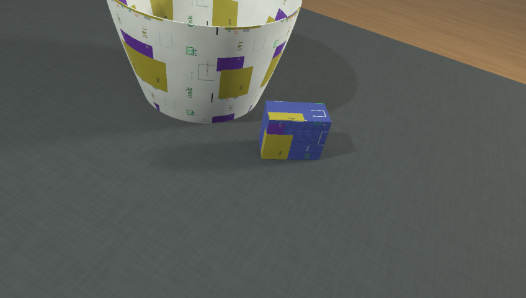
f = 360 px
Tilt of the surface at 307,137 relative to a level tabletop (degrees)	90°
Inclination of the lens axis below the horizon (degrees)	42°
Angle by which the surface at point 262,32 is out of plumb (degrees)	7°
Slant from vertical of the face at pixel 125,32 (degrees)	11°
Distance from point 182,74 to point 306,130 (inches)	6 inches
